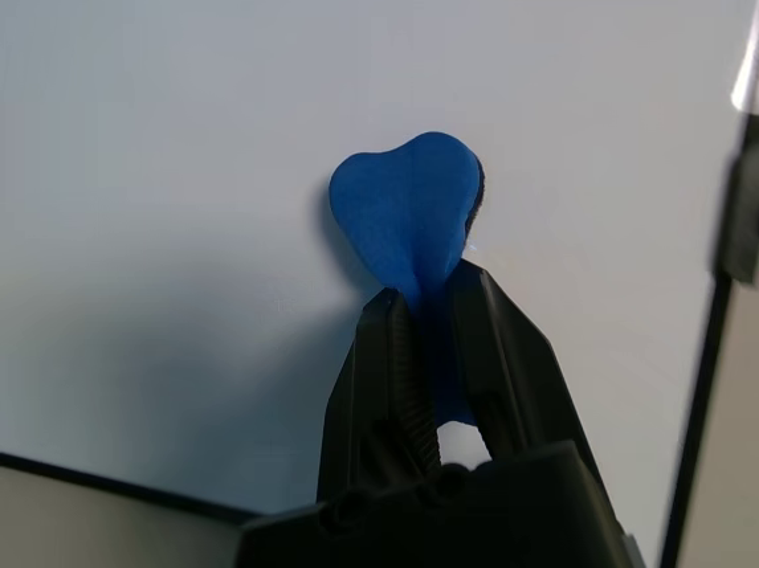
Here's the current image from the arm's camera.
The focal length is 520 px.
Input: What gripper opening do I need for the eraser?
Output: 3.8 centimeters
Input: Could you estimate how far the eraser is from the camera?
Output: 13.0 centimeters
